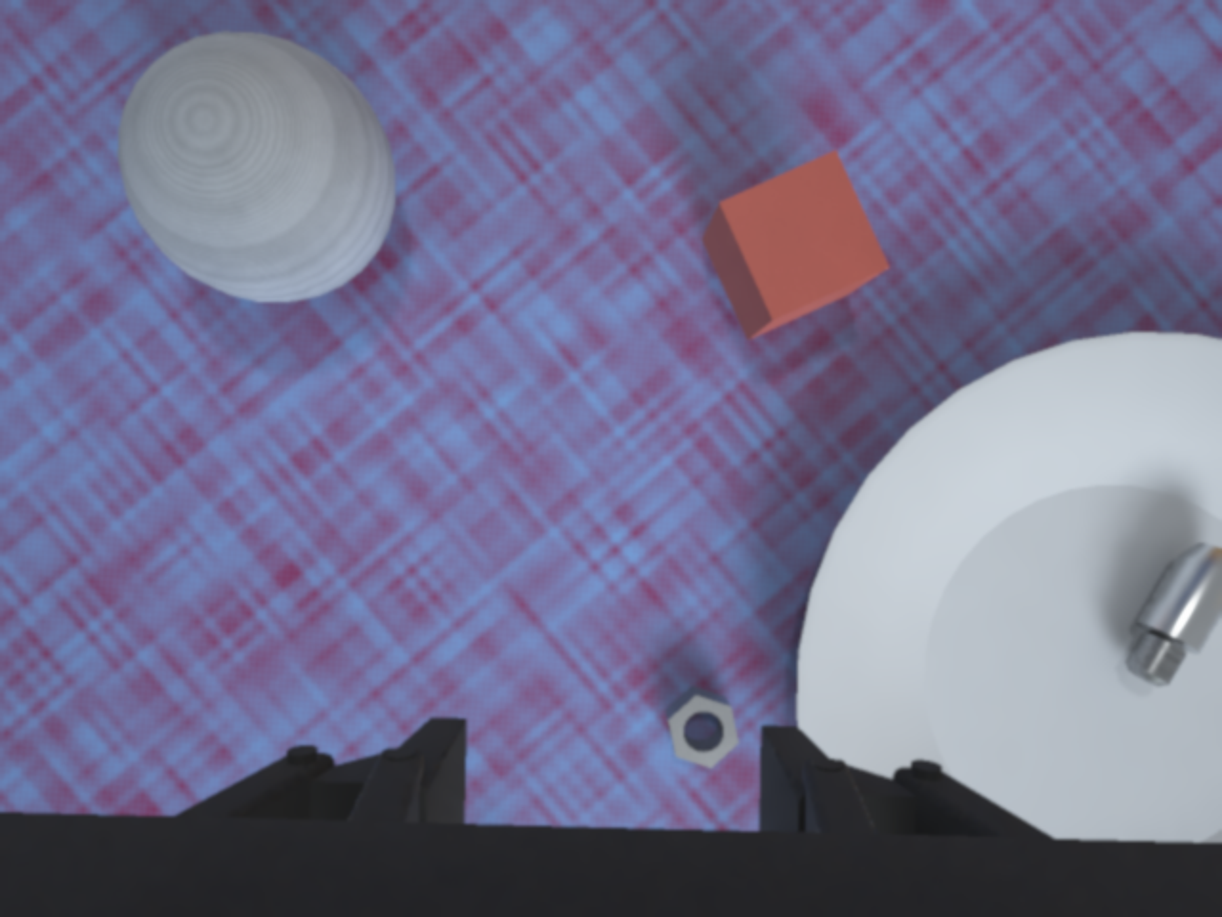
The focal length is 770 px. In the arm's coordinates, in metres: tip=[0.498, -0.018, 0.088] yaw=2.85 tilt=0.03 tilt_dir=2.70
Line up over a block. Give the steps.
Block: pixel (793, 245)
Going straight down, the gripper lands at: (605, 655)
Offset right in the picture ≈ 0.048 m
Offset up in the picture ≈ 0.119 m
Picture right, in the arm's axes = (cos(yaw), sin(yaw)) = (cos(2.85), sin(2.85)) = (-0.958, 0.287)
Picture up, in the arm's axes = (-sin(yaw), cos(yaw)) = (-0.287, -0.958)
Move = offset right × picture right + offset up × picture up = 0.048 × (-0.958, 0.287) + 0.119 × (-0.287, -0.958) = (-0.080, -0.100) m
Goal = tip + move = (0.498, -0.018) + (-0.080, -0.100) = (0.418, -0.118) m
Length of the move = √((-0.080)² + (-0.100)²) = 0.128 m
Lined up before moving (within 0.02 m)? 0.128 ≥ 0.02, so no
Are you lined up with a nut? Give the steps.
Nut: pixel (709, 746)
Going straight down, the gripper lands at: (605, 655)
Offset right in the picture ≈ 0.032 m
Offset up in the picture ≈ -0.026 m
Picture right, in the arm's axes = (cos(yaw), sin(yaw)) = (cos(2.85), sin(2.85)) = (-0.958, 0.287)
Picture up, in the arm's axes = (-sin(yaw), cos(yaw)) = (-0.287, -0.958)
Move = offset right × picture right + offset up × picture up = 0.032 × (-0.958, 0.287) + (-0.026) × (-0.287, -0.958) = (-0.023, 0.034) m
Goal = tip + move = (0.498, -0.018) + (-0.023, 0.034) = (0.475, 0.016) m
Length of the move = √((-0.023)² + 0.034²) = 0.041 m
Lined up (within 0.02 m)? 0.041 ≥ 0.02, so no
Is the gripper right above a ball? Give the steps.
Ball: pixel (256, 167)
Going straight down, the gripper lands at: (605, 655)
Offset right in the picture ≈ -0.083 m
Offset up in the picture ≈ 0.126 m
Picture right, in the arm's axes = (cos(yaw), sin(yaw)) = (cos(2.85), sin(2.85)) = (-0.958, 0.287)
Picture up, in the arm's axes = (-sin(yaw), cos(yaw)) = (-0.287, -0.958)
Move = offset right × picture right + offset up × picture up = -0.083 × (-0.958, 0.287) + 0.126 × (-0.287, -0.958) = (0.043, -0.145) m
Goal = tip + move = (0.498, -0.018) + (0.043, -0.145) = (0.541, -0.163) m
Length of the move = √(0.043² + (-0.145)²) = 0.151 m
Lined up (within 0.02 m)? 0.151 ≥ 0.02, so no
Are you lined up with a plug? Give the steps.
Plug: pixel (1179, 616)
Going straight down, the gripper lands at: (605, 655)
Offset right in the picture ≈ 0.166 m
Offset up in the picture ≈ 0.017 m
Picture right, in the arm's axes = (cos(yaw), sin(yaw)) = (cos(2.85), sin(2.85)) = (-0.958, 0.287)
Picture up, in the arm's axes = (-sin(yaw), cos(yaw)) = (-0.287, -0.958)
Move = offset right × picture right + offset up × picture up = 0.166 × (-0.958, 0.287) + 0.017 × (-0.287, -0.958) = (-0.164, 0.031) m
Goal = tip + move = (0.498, -0.018) + (-0.164, 0.031) = (0.334, 0.013) m
Length of the move = √((-0.164)² + 0.031²) = 0.167 m
Lined up (within 0.02 m)? 0.167 ≥ 0.02, so no
